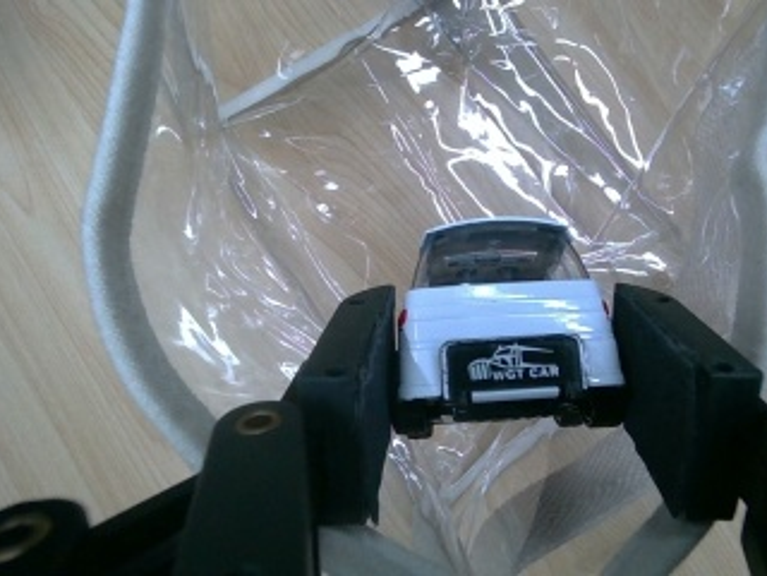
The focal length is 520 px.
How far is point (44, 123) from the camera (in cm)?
28.8
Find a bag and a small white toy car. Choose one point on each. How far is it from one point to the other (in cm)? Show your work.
Bag: pixel (310, 193), depth ≈ 28.3 cm
Small white toy car: pixel (504, 325), depth ≈ 9.2 cm
Gap across the image ≈ 10.6 cm
Depth gap = 28.3 - 9.2 = 19.1 cm
Distance = √(gap across the image² + depth gap²) = √(10.6² + 19.1²) = 21.8 cm
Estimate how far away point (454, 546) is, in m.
0.258
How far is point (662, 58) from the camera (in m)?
0.311
